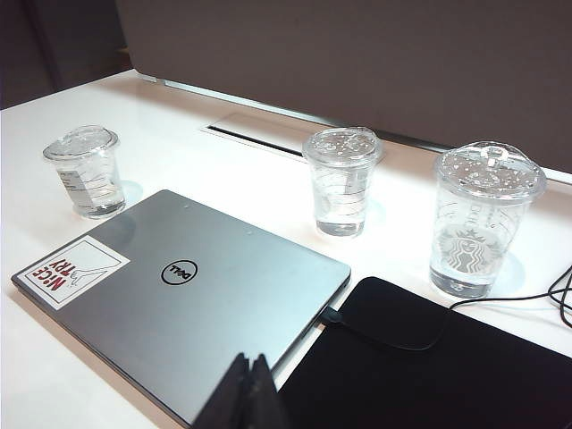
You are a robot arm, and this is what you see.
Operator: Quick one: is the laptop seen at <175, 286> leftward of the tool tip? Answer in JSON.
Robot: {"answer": true}
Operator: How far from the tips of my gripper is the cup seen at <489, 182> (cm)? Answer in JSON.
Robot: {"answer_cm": 33.5}
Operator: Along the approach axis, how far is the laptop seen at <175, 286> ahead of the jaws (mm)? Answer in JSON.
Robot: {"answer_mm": 274}
